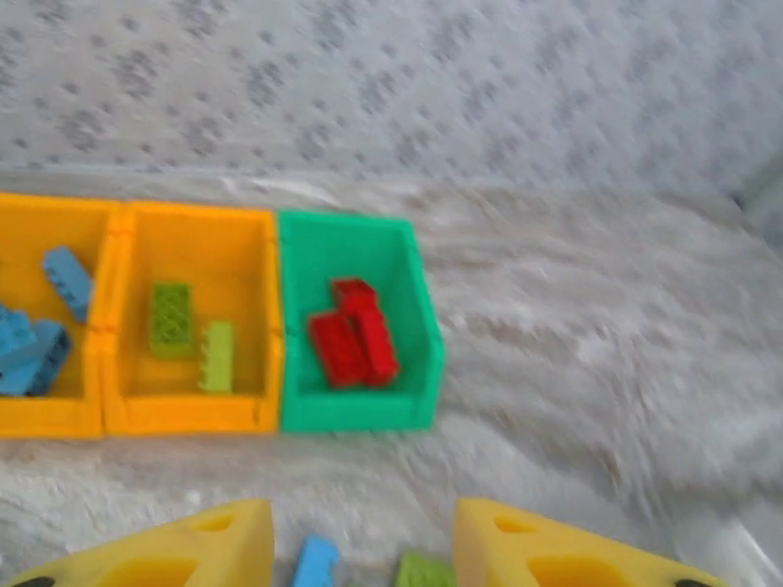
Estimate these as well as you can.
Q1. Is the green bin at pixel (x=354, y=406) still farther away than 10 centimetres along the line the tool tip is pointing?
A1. yes

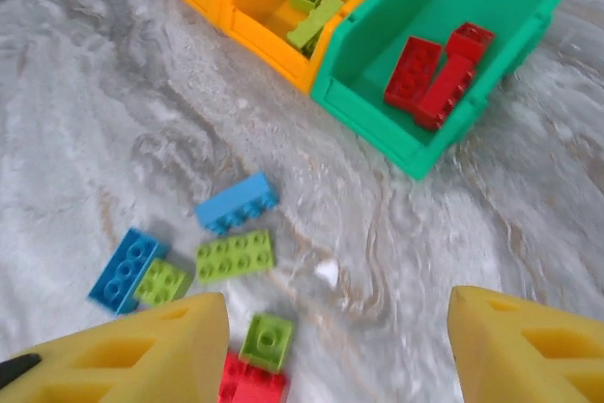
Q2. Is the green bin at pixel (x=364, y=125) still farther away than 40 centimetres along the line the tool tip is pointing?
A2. no

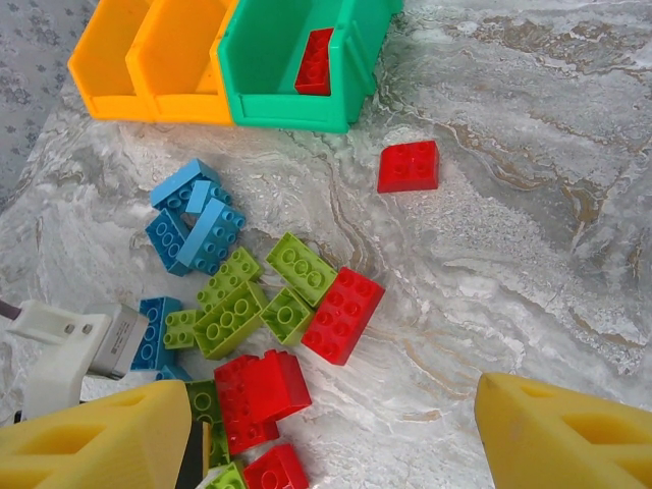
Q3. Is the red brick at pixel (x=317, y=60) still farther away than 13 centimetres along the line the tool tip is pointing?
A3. yes

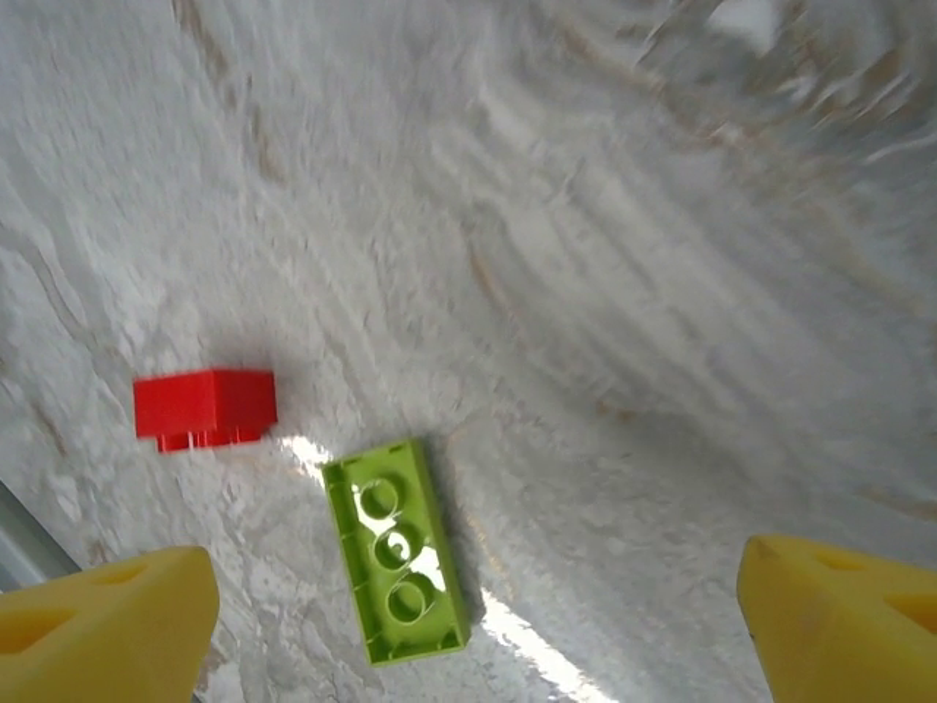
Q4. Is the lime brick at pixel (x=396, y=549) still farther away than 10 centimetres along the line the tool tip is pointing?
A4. no

